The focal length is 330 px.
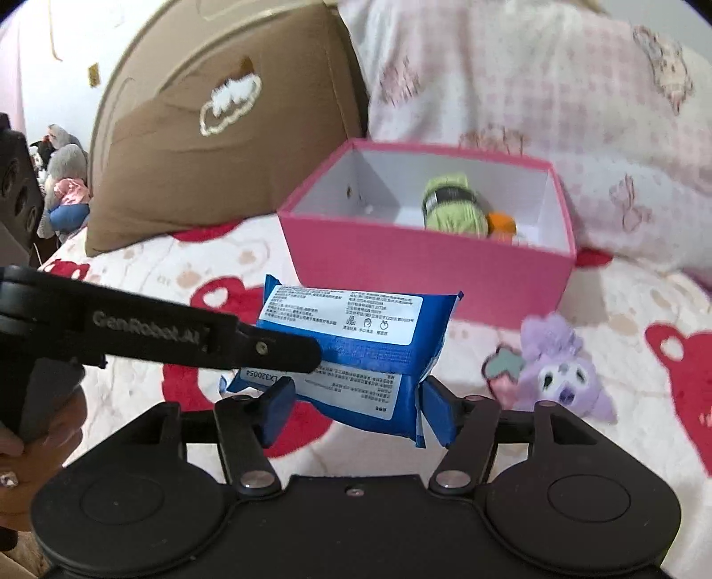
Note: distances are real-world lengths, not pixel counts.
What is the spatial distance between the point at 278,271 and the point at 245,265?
0.196ft

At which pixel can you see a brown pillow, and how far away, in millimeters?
[214,147], 478 millimeters

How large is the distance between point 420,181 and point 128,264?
532 millimetres

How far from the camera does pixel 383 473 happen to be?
0.774 feet

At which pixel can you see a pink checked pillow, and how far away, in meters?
[534,89], 0.322 meters

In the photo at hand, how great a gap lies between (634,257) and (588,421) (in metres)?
0.284

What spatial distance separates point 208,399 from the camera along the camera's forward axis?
0.300m

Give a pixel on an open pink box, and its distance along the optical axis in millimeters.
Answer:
[427, 267], 299 millimeters

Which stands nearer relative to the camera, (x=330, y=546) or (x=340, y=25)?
(x=330, y=546)

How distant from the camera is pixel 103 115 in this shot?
2.117 feet

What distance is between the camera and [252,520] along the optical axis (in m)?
0.047

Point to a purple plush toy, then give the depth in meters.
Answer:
(561,372), 0.234 meters

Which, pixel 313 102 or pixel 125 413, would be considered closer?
pixel 125 413

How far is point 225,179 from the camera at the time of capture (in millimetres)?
492

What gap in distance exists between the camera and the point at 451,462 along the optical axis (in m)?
0.063

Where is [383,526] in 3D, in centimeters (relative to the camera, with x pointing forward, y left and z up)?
(4.7, -0.5, -3.6)

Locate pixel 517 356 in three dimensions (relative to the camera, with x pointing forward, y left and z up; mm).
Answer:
(292, -160, -47)

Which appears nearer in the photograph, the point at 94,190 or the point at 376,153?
the point at 376,153

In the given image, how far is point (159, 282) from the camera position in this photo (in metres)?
0.461

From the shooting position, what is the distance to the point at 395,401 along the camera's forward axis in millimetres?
134

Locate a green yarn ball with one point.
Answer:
(452, 207)

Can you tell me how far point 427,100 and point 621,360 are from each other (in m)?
0.407
